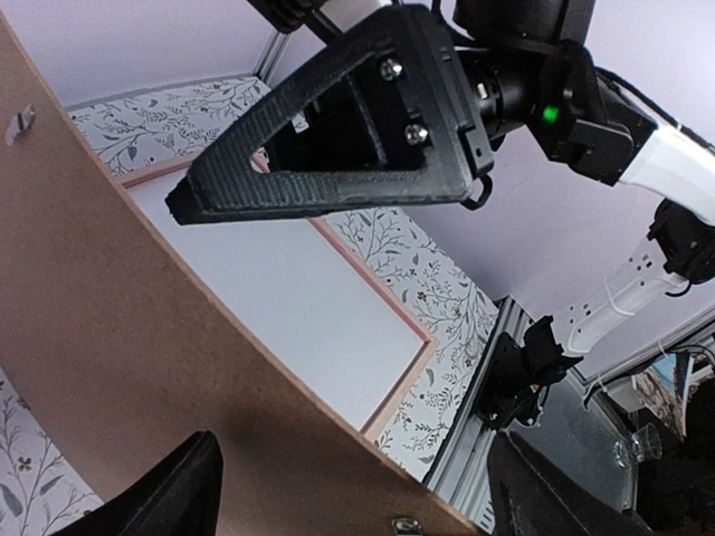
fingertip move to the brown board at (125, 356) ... 0.077m to the left; 0.012m up; 0.022m forward.
